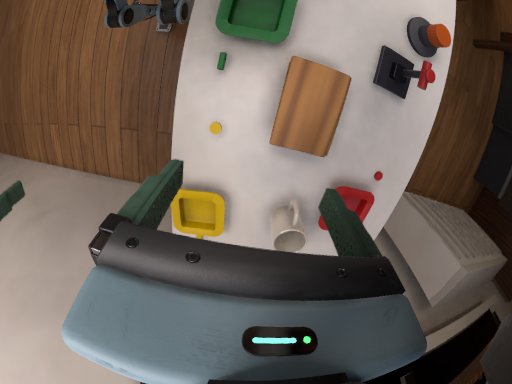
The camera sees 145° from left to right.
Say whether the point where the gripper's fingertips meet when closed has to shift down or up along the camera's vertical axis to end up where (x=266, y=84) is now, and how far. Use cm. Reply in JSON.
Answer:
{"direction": "up", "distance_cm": 19.2}

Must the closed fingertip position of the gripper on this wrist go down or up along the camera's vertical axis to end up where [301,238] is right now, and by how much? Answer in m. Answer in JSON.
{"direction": "down", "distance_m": 0.110}

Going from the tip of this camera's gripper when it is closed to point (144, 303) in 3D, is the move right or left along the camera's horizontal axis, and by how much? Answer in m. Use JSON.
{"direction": "left", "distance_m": 0.027}

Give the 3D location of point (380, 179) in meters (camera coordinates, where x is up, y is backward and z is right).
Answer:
(0.031, -0.432, 0.306)

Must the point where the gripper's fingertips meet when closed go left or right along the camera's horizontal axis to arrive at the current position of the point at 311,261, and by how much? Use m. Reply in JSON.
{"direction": "right", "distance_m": 0.020}

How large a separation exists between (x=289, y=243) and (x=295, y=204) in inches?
4.15

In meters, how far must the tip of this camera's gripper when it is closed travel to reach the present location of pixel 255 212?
0.33

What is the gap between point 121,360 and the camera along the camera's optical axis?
0.083 ft

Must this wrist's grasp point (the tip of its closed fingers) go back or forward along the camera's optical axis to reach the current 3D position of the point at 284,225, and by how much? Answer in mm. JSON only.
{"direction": "forward", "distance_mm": 256}

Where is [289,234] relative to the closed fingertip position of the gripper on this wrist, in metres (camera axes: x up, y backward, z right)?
(-0.108, -0.327, 0.082)

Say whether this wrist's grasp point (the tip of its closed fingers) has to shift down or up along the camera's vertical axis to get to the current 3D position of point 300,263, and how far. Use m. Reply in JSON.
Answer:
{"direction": "down", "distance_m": 0.029}

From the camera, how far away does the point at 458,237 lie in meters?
0.80

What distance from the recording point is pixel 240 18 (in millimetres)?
266

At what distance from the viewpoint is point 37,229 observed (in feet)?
2.11

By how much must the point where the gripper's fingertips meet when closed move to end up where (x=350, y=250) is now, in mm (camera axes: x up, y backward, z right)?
(-39, 47, 56)

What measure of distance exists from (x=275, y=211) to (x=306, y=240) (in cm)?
10.1

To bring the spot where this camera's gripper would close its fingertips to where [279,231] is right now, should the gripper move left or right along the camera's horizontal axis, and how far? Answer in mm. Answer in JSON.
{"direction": "right", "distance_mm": 48}

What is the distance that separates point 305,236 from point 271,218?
98 mm

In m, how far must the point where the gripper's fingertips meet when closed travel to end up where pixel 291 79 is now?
0.21

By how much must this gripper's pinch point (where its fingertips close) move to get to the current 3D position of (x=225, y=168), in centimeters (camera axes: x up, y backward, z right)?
(4.4, -27.0, -6.4)
